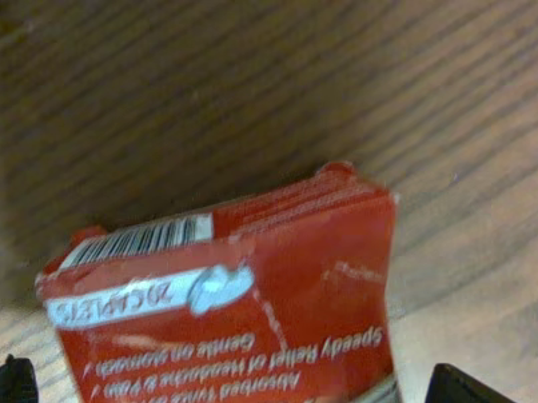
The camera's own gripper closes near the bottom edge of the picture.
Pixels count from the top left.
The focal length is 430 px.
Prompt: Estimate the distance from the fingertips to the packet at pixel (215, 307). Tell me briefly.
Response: Estimated at 30 millimeters.

